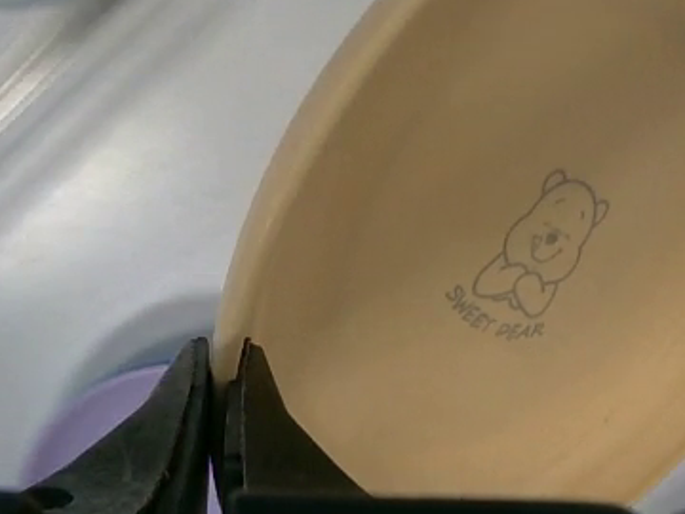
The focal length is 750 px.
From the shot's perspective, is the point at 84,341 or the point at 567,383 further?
the point at 84,341

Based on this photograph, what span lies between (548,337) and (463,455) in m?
0.04

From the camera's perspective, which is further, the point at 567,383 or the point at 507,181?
the point at 567,383

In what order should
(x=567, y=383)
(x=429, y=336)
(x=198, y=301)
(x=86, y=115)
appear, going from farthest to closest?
(x=198, y=301) → (x=86, y=115) → (x=567, y=383) → (x=429, y=336)

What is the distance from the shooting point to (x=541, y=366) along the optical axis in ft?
0.67

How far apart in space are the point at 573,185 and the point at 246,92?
0.18 m

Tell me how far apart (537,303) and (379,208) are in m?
0.06

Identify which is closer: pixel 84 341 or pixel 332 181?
pixel 332 181

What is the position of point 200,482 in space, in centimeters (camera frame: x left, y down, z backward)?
(1.5, 2.5, -8.0)

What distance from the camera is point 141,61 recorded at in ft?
1.03

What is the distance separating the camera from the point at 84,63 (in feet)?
1.02

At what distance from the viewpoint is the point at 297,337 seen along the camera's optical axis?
149mm

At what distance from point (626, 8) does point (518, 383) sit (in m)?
0.10

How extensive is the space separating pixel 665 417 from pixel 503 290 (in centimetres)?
8.2

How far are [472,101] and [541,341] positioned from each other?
0.08 meters

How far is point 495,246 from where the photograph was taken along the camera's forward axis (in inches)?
6.84

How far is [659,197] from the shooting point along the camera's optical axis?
0.19 metres

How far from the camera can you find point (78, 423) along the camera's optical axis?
34.3 cm

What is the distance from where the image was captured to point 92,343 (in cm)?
34.6

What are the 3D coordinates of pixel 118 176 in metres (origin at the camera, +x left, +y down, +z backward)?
(0.100, -0.036, -0.326)

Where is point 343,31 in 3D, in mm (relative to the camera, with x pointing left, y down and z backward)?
(0, -93, -311)

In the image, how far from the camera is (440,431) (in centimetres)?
19.3

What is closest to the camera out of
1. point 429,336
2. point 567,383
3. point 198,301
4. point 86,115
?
point 429,336
